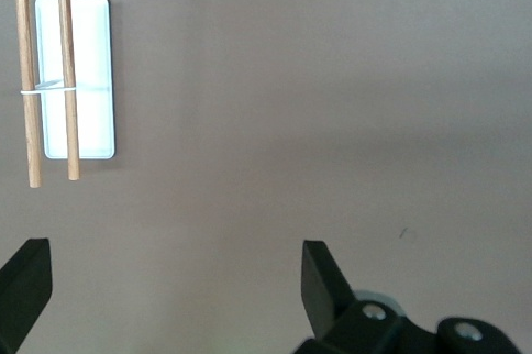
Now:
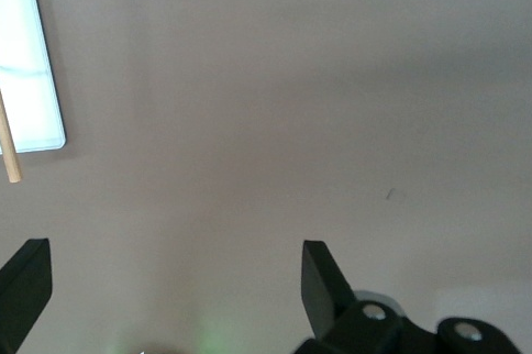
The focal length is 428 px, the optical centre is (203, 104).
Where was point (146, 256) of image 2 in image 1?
[172, 271]
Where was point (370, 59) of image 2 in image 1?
[393, 107]
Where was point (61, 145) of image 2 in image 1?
[109, 156]
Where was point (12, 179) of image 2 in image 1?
[71, 177]
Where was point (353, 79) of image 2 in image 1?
[376, 123]
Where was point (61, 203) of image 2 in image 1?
[100, 211]
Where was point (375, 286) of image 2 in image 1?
hidden
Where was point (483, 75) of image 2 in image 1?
[490, 131]
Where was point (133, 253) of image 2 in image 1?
[160, 266]
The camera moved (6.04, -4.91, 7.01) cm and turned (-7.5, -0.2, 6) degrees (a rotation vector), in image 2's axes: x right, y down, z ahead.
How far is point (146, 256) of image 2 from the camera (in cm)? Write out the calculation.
Match in image 1: (172, 271)
Lens distortion: small
Without the rotation = (172, 271) rotated by (7.5, 0.2, -6) degrees = (189, 211)
Shift in y = 211 - 256 = -45 px
Pixels from centre = 211 - 104 = 107 px
Depth = (focal length * move down - pixels from centre * move ahead) / shift = (428 * (-4.91) - 107 * 7.01) / (-45) = (-2101.48 - 750.07) / (-45) = -2851.55 / (-45) = 63.4 cm
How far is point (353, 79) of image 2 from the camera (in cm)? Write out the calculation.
Match in image 1: (376, 123)
Lens distortion: small
Without the rotation = (376, 123) rotated by (7.5, 0.2, -6) degrees = (377, 49)
Shift in y = 49 - 79 = -30 px
Pixels from centre = 49 - 104 = -55 px
Depth = (focal length * move down - pixels from centre * move ahead) / shift = (428 * (-4.91) - (-55) * 7.01) / (-30) = (-2101.48 - (-385.55)) / (-30) = -1715.93 / (-30) = 57.2 cm
